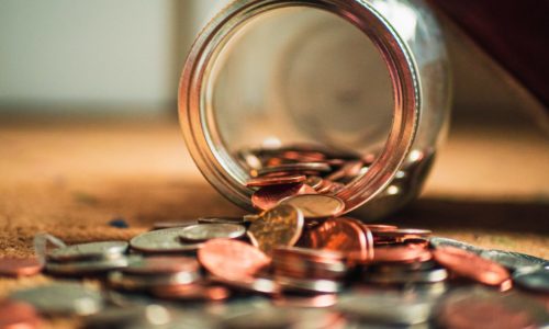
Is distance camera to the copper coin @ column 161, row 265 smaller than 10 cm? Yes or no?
No.
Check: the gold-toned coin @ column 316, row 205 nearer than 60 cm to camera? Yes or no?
Yes.
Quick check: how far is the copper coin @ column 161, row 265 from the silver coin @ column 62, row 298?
From the copper coin @ column 161, row 265 to the silver coin @ column 62, row 298 it is 2.5 cm.
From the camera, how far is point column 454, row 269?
The image puts point column 454, row 269 at a depth of 24.7 cm.
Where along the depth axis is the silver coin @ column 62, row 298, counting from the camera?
Looking through the camera, the silver coin @ column 62, row 298 is about 23.2 cm away.
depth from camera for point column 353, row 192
From where the picture was taken, point column 353, row 192 is about 28.3 cm away.
